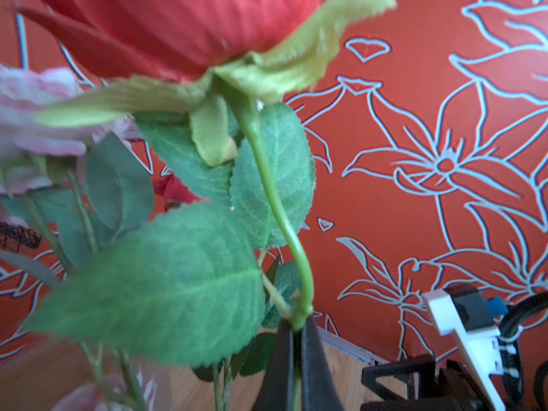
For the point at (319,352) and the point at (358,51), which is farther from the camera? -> point at (358,51)
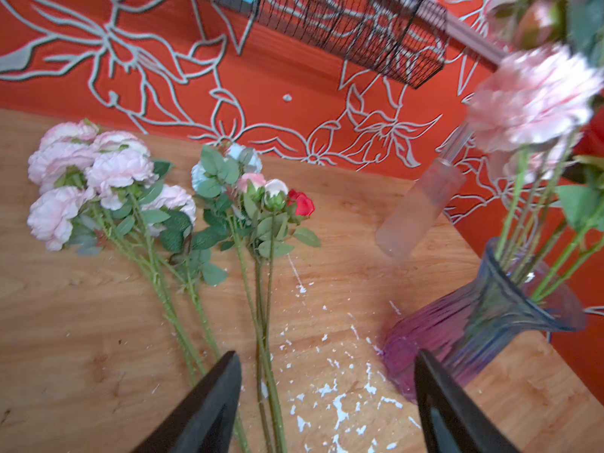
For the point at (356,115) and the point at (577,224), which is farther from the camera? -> point at (356,115)
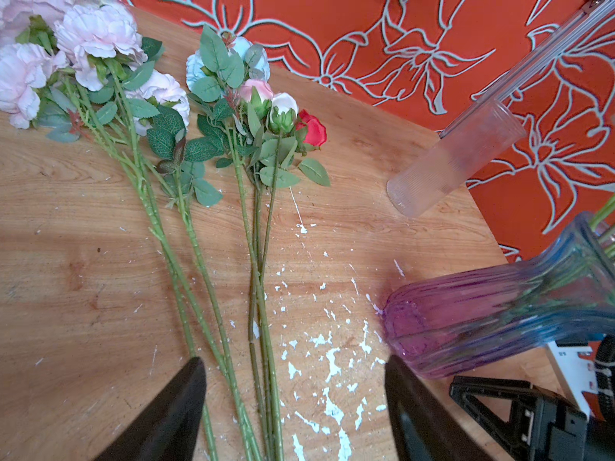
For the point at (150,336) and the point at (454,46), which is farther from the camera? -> point at (454,46)
